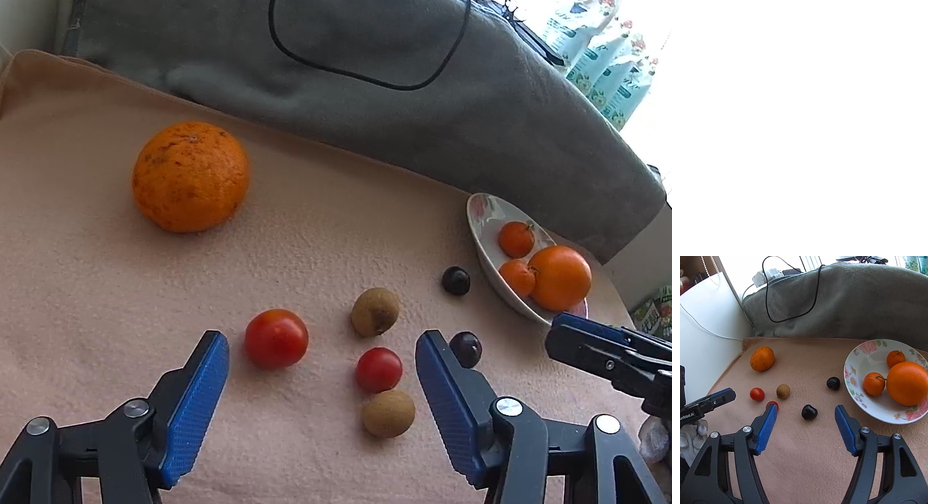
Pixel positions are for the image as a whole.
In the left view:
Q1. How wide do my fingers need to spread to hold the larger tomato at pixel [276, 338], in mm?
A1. 32 mm

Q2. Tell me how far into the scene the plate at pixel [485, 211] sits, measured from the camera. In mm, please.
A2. 356 mm

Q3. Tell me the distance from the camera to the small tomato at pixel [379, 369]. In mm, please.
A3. 178 mm

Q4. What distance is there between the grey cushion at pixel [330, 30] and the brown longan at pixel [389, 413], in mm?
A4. 269 mm

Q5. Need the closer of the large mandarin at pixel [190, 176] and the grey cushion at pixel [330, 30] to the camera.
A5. The large mandarin

